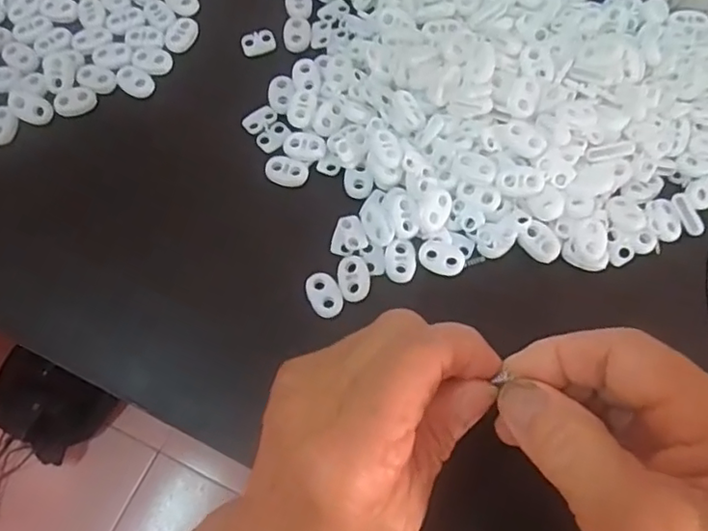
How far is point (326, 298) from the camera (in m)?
0.284
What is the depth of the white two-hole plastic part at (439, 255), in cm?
29.1
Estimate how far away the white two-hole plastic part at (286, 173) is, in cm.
31.0
